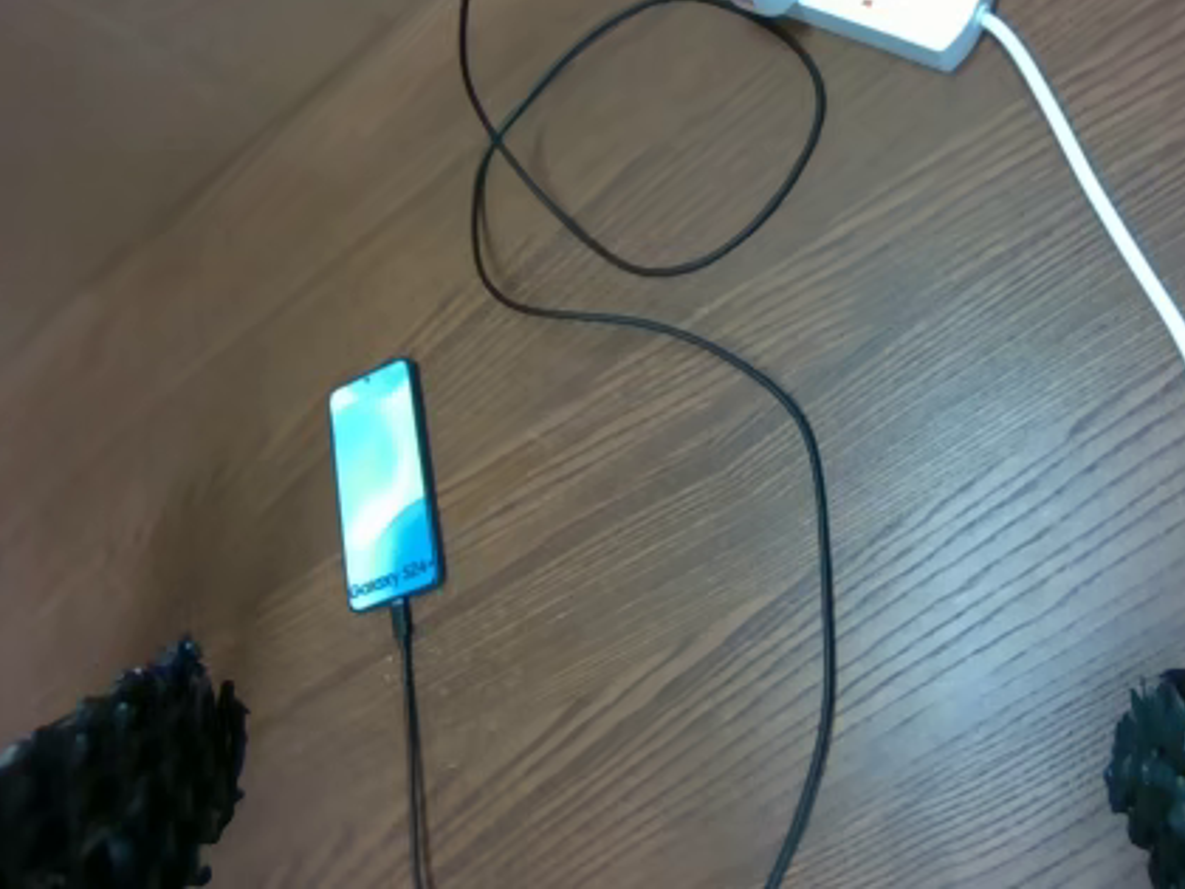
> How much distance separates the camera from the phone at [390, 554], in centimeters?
58.8
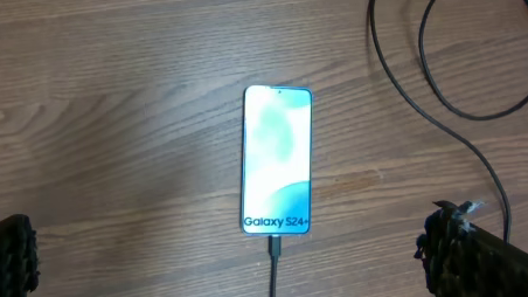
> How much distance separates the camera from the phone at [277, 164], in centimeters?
41.1
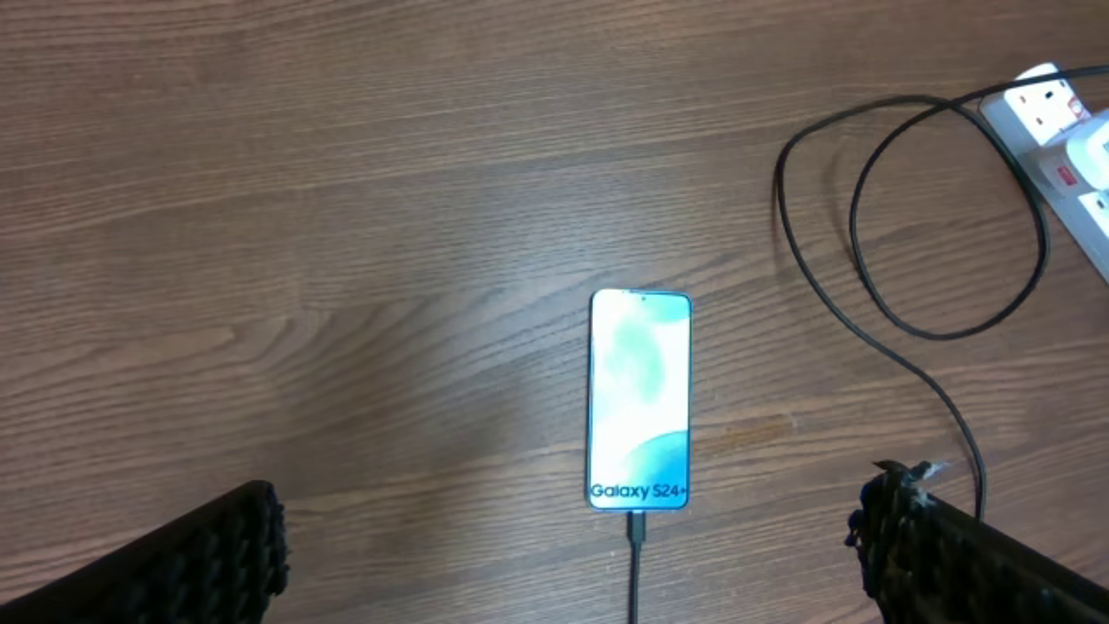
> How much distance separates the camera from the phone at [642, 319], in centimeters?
41.6
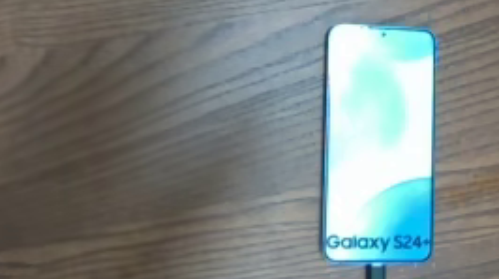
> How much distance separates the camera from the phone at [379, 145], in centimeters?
41.1
